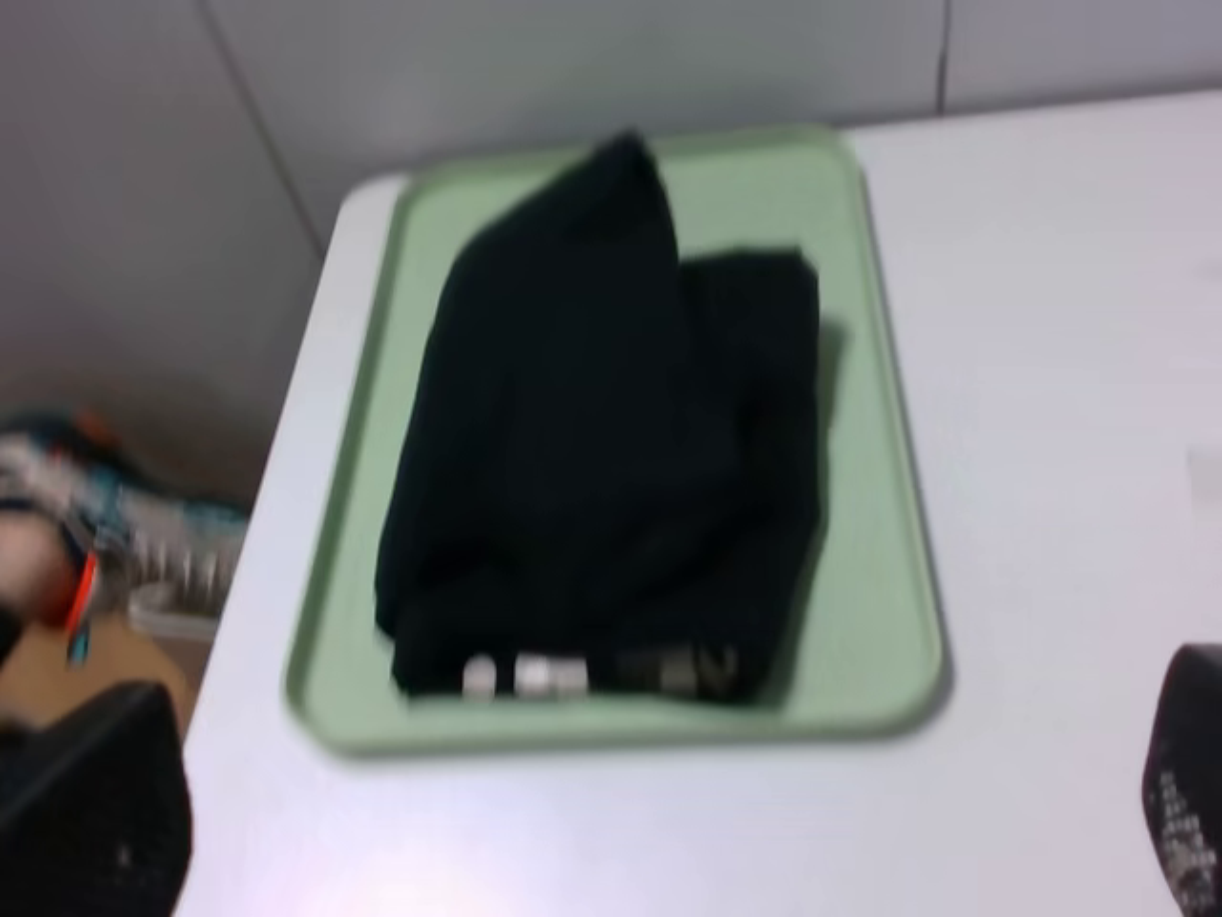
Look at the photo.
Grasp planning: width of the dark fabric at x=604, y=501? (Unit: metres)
~0.171m.
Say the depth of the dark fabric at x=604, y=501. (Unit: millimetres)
~437mm.
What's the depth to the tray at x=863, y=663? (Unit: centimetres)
~43.1cm.
